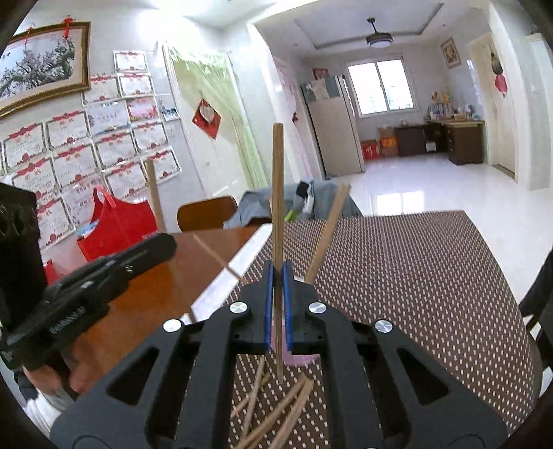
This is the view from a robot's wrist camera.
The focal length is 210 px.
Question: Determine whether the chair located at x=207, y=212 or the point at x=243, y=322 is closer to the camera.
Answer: point at x=243, y=322

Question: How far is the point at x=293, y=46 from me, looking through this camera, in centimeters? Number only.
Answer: 219.6

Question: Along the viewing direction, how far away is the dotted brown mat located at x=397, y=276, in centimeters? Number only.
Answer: 32.2

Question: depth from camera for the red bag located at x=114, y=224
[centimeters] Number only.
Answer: 68.9

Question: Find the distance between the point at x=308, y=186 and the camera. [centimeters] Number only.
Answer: 73.4

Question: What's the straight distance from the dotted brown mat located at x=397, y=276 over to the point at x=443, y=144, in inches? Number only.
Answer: 135.0

